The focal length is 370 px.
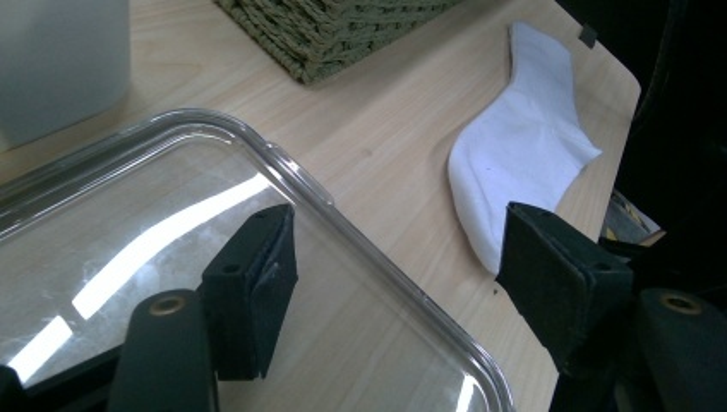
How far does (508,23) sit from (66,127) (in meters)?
0.362

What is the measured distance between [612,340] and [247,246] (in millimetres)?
74

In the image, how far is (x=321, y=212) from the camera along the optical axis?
17.1cm

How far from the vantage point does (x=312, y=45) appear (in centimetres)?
18.2

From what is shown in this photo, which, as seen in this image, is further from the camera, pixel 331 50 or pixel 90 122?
pixel 331 50

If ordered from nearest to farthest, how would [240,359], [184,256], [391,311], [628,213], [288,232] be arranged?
[240,359]
[288,232]
[184,256]
[391,311]
[628,213]

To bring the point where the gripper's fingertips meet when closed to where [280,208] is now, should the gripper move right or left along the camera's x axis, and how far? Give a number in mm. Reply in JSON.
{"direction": "left", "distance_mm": 32}

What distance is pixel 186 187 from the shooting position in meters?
0.150

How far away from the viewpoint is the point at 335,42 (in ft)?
0.618

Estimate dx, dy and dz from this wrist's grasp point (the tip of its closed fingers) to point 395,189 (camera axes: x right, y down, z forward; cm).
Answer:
(0.7, -1.6, 8.6)

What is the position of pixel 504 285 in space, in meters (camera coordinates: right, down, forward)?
(0.037, 0.021, 0.099)

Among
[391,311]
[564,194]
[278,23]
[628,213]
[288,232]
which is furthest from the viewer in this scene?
[628,213]

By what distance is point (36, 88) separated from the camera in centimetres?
11.7

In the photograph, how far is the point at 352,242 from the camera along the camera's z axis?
6.71 inches

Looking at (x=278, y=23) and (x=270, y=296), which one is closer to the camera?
(x=270, y=296)

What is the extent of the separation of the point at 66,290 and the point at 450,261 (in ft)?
0.521

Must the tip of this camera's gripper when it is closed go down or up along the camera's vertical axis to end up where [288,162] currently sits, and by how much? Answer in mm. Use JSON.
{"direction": "up", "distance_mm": 28}

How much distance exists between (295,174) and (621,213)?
5.558 feet

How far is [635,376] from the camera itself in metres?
0.062

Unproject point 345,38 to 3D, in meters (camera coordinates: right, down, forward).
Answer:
(-0.010, -0.089, 0.197)

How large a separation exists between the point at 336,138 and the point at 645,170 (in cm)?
137.7

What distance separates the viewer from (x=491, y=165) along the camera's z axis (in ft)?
0.781

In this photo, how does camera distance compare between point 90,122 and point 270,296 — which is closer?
point 270,296

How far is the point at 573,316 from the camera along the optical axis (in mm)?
71

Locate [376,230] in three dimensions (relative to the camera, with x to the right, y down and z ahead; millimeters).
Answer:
(6, 12, 182)

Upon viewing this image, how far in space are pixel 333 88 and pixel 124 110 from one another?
106mm

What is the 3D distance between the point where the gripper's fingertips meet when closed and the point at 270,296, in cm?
4.7
